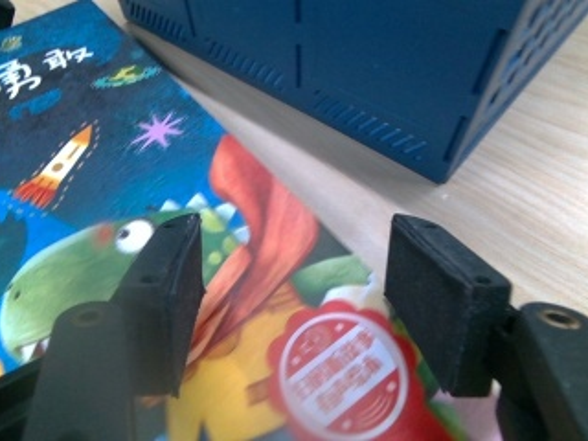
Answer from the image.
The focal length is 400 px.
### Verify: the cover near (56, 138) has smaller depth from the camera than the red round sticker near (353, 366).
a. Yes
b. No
b.

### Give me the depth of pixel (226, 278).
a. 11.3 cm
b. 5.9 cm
a.

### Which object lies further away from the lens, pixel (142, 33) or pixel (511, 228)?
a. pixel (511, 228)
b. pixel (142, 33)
b.

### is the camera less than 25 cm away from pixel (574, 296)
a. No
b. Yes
b.

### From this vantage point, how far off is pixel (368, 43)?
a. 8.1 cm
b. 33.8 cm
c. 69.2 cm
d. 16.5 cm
d.

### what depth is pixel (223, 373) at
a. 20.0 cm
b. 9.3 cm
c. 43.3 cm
b.

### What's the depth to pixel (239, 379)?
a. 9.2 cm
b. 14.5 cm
a.

